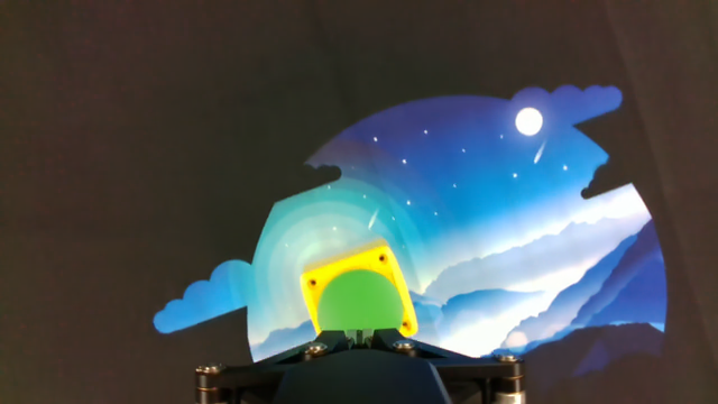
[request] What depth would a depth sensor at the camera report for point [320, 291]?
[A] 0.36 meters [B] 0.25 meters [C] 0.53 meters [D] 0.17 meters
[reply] [A] 0.36 meters
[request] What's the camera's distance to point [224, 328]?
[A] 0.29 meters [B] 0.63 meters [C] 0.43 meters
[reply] [C] 0.43 meters
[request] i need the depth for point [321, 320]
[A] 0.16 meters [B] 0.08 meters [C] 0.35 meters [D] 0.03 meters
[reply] [C] 0.35 meters
